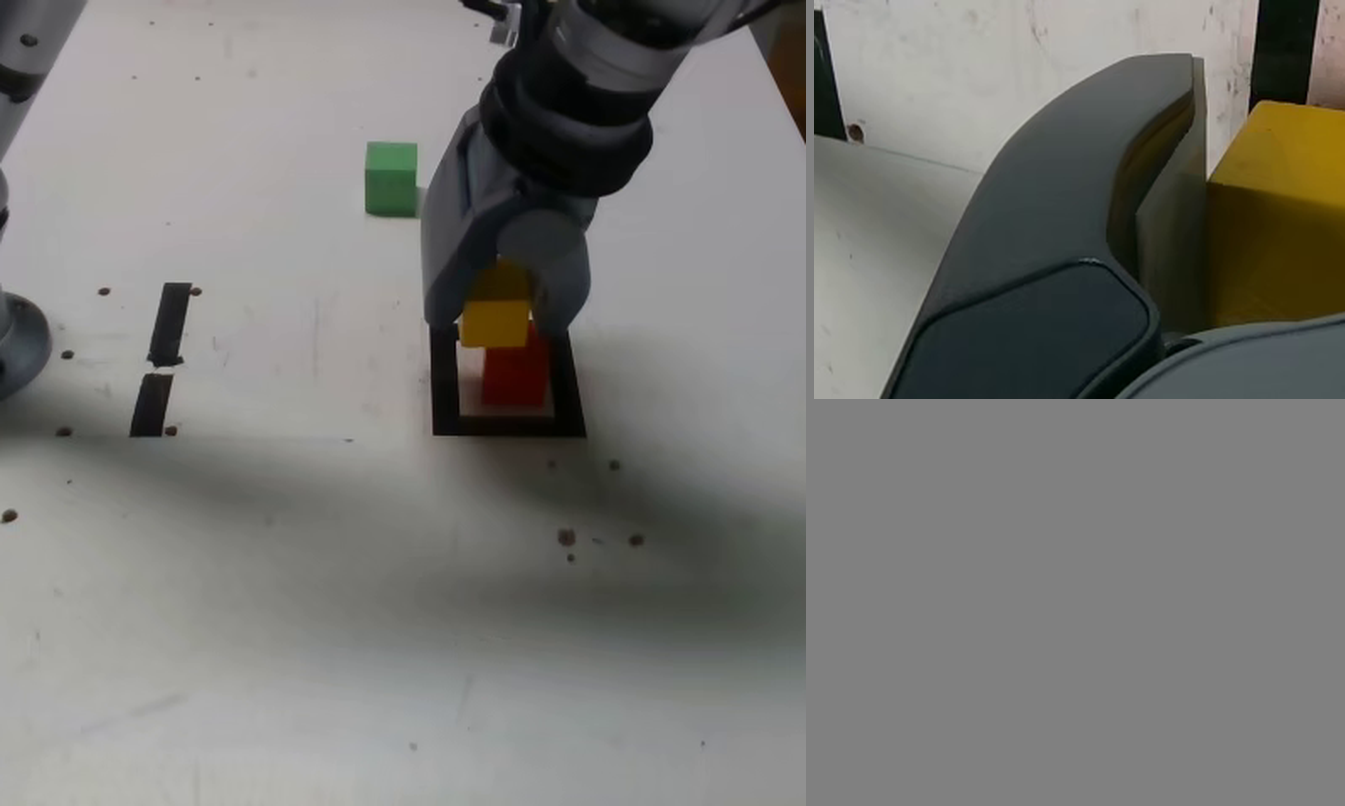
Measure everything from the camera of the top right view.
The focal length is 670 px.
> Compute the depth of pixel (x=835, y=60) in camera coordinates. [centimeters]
28.0 cm, roughly.
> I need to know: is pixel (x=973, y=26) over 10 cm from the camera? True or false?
True.
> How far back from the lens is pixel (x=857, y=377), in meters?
Roughly 0.379 m.
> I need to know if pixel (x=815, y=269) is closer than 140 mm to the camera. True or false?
False.
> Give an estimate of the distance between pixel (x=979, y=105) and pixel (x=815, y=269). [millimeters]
About 146 mm.
